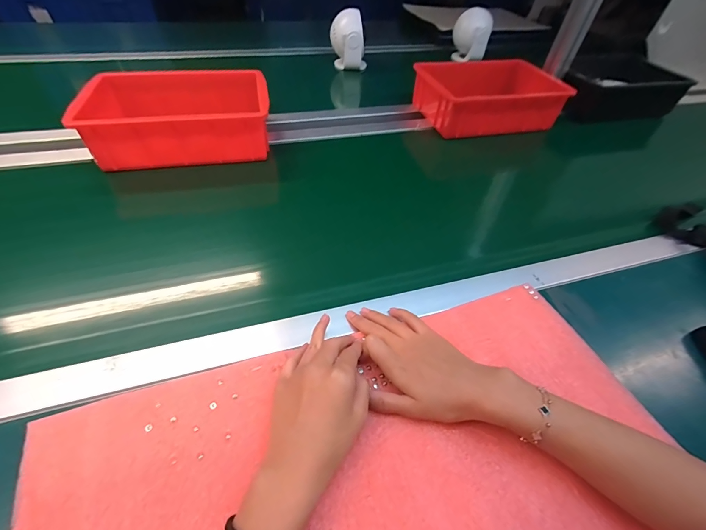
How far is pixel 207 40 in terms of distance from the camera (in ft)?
6.906

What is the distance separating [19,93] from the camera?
107.1 centimetres

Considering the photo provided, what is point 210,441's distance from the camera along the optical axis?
27.7 centimetres

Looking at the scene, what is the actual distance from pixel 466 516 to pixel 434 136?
2.187 feet

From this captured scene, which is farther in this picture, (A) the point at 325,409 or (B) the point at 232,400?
(B) the point at 232,400

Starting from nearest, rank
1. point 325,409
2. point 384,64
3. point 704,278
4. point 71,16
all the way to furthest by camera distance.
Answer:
point 325,409, point 704,278, point 384,64, point 71,16

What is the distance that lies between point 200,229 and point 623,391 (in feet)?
2.188

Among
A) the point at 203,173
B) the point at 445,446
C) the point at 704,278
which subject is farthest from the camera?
the point at 203,173

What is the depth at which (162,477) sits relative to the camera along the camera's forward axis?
10.15 inches

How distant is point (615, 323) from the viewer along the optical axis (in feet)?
1.277

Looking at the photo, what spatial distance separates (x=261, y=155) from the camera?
584 millimetres

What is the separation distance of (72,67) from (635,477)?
180.3 centimetres

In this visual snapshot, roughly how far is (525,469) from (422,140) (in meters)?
0.634

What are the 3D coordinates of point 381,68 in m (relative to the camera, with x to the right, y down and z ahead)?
(0.105, -0.731, 1.206)

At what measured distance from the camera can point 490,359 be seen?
1.118 ft

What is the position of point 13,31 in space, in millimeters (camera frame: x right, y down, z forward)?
(-1839, -1265, 1753)

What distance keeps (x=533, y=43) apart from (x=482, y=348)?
3.396ft

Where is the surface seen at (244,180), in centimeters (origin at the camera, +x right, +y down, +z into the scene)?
(-21.3, -16.5, 63.4)

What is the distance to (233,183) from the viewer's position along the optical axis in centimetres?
63.0

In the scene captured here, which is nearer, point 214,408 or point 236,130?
point 214,408

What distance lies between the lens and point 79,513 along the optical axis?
23.8 cm

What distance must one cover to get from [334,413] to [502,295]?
0.258 m

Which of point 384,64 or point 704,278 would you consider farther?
point 384,64
